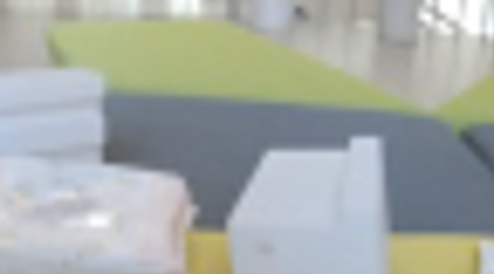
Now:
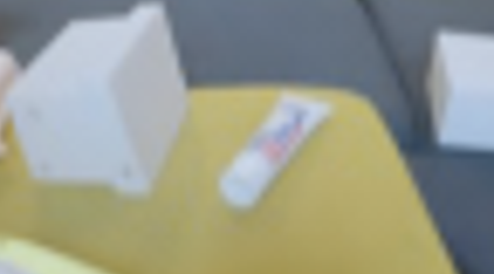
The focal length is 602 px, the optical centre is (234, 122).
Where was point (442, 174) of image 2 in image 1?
out of view
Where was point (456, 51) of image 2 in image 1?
out of view
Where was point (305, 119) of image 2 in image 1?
out of view
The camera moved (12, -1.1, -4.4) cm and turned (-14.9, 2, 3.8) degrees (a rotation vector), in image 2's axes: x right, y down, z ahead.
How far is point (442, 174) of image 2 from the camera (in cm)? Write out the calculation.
Same point in image 1: out of view, so can't triangulate
Estimated depth ≈ 44.6 cm
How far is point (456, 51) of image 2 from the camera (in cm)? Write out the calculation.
Same point in image 1: out of view, so can't triangulate
Estimated depth ≈ 49.8 cm
